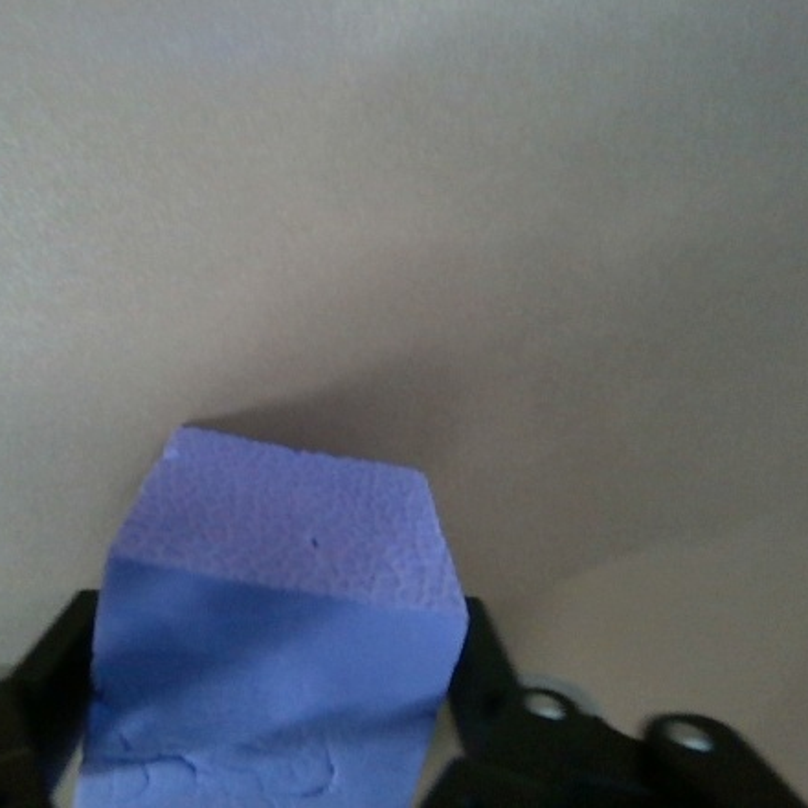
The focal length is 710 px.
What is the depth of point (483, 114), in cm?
14.5
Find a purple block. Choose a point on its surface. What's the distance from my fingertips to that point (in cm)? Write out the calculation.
Where the fingertips would meet: at (278, 644), depth ≈ 16.4 cm
Purple block: at (278, 638), depth ≈ 11.4 cm
Ahead = object depth − fingertip depth = 11.4 − 16.4 = -5.0 cm
Right of the fingertips ≈ 0.3 cm
Down from the fingertips ≈ -2.0 cm
Total distance = √(ahead² + right² + down²) = √((-5.0)² + 0.3² + (-2.0)²) = 5.4 cm
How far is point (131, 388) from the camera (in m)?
0.16
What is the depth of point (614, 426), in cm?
16.4
